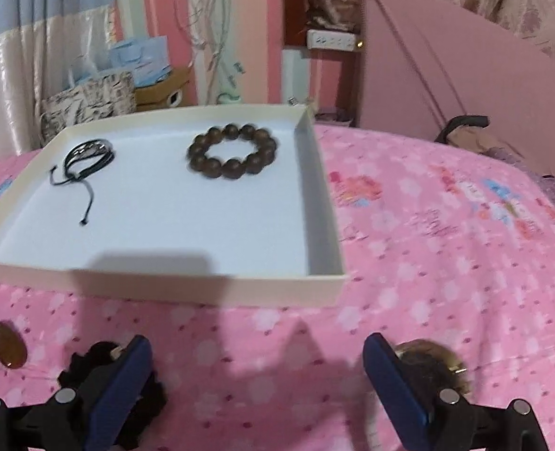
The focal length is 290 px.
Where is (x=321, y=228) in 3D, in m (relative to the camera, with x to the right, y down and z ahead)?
(0.031, 0.002, 0.208)

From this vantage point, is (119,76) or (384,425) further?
(119,76)

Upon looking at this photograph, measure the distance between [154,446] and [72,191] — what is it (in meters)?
0.267

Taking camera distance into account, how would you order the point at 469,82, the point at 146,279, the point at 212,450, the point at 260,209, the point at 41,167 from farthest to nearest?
1. the point at 469,82
2. the point at 41,167
3. the point at 260,209
4. the point at 146,279
5. the point at 212,450

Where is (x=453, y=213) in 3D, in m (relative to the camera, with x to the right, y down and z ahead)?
(0.164, -0.015, 0.236)

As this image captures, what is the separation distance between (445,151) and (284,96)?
0.714 metres

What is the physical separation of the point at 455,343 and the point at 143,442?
195 millimetres

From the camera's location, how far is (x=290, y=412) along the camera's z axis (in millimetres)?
129

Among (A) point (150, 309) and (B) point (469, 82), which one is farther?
(B) point (469, 82)

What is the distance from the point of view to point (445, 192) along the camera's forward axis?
0.257m

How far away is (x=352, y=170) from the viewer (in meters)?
0.283

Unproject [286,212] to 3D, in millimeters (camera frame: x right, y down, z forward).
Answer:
(7, -11, 237)

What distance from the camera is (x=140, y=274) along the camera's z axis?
151 millimetres

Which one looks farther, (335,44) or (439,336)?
(335,44)

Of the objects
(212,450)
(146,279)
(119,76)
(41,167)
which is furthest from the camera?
(119,76)

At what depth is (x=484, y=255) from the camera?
0.663ft

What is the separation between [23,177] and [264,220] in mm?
283

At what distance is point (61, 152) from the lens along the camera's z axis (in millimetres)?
305

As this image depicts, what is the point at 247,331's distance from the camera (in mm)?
163

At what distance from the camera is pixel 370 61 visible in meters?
0.712

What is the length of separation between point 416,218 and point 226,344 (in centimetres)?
18.4

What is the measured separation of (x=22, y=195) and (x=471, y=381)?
445 mm

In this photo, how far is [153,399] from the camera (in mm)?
119
